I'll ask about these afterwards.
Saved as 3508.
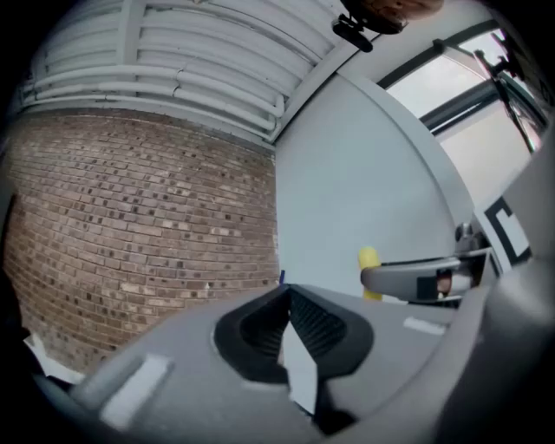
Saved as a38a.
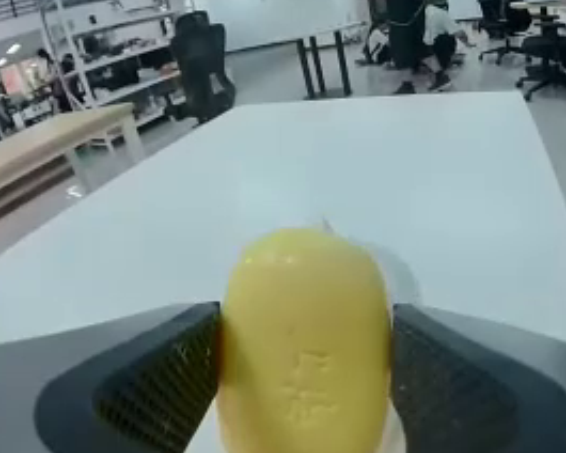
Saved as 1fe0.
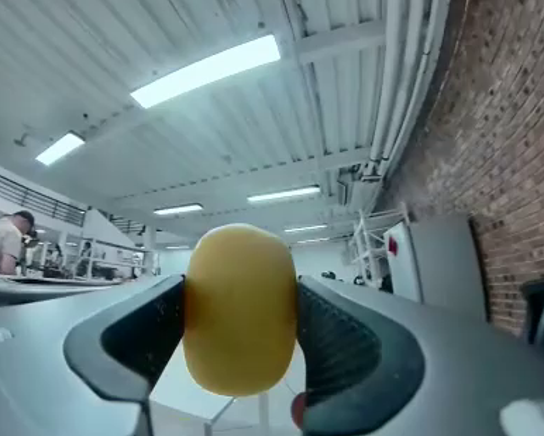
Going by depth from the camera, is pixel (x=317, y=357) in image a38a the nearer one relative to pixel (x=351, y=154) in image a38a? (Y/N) Y.
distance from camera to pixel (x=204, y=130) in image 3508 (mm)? Approx. 940 mm.
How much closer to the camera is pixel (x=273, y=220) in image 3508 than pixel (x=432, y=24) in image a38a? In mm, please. 1321 mm.
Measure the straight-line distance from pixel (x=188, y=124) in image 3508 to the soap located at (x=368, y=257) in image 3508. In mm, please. Approx. 1503 mm.
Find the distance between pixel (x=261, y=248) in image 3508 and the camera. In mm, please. Approx. 948 mm.
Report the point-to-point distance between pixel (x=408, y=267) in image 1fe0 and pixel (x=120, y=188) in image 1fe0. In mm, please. Approx. 4350 mm.
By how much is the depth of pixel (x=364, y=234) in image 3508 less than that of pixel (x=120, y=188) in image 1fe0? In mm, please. 2866 mm.
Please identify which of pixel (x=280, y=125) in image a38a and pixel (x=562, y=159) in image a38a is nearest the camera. Pixel (x=280, y=125) in image a38a.
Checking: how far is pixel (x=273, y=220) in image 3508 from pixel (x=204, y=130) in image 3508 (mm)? Approx. 1051 mm.
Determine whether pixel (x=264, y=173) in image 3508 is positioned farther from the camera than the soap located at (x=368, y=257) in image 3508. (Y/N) Y.
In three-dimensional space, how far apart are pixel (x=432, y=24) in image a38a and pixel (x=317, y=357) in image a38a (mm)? Approx. 3278 mm.
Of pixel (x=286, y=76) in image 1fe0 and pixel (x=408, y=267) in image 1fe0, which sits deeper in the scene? Pixel (x=286, y=76) in image 1fe0.
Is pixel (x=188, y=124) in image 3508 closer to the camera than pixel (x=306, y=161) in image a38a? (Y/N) N.
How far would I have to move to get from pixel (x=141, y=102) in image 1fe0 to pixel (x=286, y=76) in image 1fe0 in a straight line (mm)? Approx. 1213 mm.
